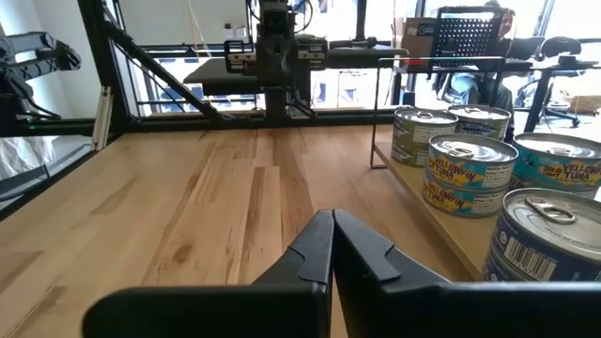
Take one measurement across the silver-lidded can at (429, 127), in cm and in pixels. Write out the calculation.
Physical size ≈ 7.7 cm
Endpoints: (394, 123), (453, 131)
Size in the image = √((453 − 394)² + (131 − 123)²) = 60 px
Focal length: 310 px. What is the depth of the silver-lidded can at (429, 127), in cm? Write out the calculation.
Distance from the camera = focal length × physical size / size in the image = 310 × 7.7 / 60 = 39.8 cm
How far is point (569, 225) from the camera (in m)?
0.20
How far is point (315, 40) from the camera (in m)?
0.55
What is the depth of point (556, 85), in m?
3.47
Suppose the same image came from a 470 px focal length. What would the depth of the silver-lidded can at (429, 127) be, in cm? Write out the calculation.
Distance from the camera = focal length × physical size / size in the image = 470 × 7.7 / 60 = 60.3 cm
